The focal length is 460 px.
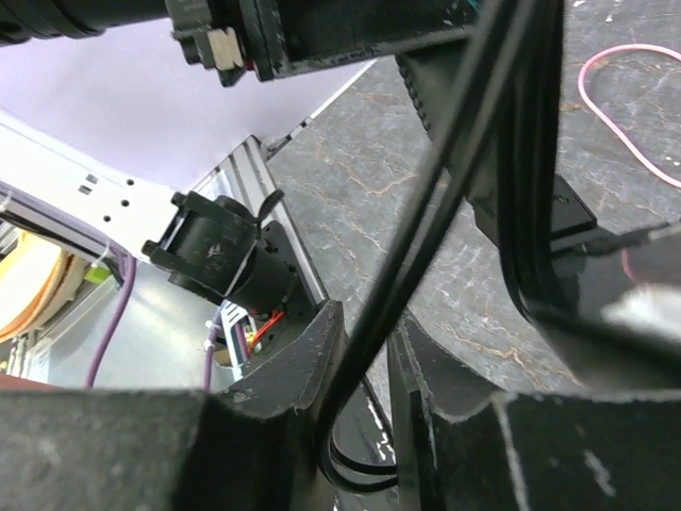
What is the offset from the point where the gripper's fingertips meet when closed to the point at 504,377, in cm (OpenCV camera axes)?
(11.1, 7.1, 17.5)

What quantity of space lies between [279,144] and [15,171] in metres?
0.38

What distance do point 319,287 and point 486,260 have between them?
17.7 centimetres

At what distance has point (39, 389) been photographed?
64.8cm

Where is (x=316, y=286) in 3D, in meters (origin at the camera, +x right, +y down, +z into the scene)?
(-0.023, 0.032, 0.477)

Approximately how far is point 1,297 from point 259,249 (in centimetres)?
59.5

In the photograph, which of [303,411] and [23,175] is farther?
[23,175]

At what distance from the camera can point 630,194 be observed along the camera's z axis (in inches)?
13.00

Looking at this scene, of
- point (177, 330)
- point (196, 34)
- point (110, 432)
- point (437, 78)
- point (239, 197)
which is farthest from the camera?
point (239, 197)

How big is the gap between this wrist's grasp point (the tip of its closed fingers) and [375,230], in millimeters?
324

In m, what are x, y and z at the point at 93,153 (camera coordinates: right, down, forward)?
(-0.343, -0.142, 0.661)

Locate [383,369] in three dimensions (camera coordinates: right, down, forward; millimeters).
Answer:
(37, 97, 386)

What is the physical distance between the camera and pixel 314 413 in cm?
7.4

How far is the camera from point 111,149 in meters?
0.67

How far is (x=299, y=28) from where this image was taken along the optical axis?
13.2 centimetres

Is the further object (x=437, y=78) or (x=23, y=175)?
(x=23, y=175)

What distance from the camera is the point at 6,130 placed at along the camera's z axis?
0.36m

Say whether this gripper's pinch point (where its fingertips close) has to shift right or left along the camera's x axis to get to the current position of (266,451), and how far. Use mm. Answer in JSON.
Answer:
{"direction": "left", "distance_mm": 16}

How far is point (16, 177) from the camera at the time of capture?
361 mm

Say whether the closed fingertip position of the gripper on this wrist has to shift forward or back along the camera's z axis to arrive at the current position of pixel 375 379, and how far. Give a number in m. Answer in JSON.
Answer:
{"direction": "forward", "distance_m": 0.237}

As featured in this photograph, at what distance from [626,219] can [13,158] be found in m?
0.46

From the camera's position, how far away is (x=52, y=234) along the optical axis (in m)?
0.69

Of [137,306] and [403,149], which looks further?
[137,306]

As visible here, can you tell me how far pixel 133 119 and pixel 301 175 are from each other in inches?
10.03

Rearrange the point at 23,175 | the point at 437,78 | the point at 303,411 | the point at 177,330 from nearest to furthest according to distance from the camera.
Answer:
the point at 303,411, the point at 437,78, the point at 23,175, the point at 177,330

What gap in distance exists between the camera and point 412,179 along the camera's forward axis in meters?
0.47

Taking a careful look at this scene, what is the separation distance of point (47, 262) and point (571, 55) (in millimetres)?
790
